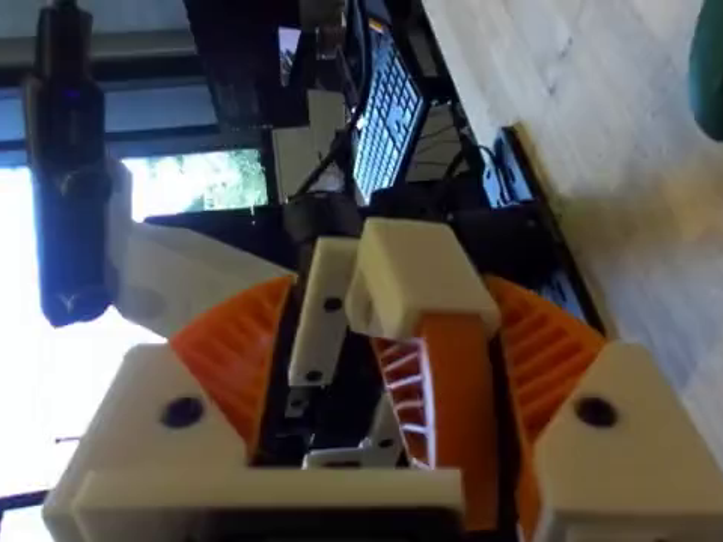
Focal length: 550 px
I'm checking: pixel (178, 271) further than 120mm from the camera?
Yes.
checking depth order, pixel (487, 79) or pixel (21, 53) nearer the camera?
Pixel (487, 79).
Is pixel (467, 175) nearer to the point the photo was taken from than pixel (97, 279)?
No.
Please tell me the depth of pixel (106, 44) as seen from the camera.
2674mm.
What's the distance from my viewpoint to pixel (164, 315)?
265mm.
How far is pixel (178, 271) away from pixel (467, 175)?
357mm.
how far pixel (97, 279) from pixel (487, 79)
363mm.
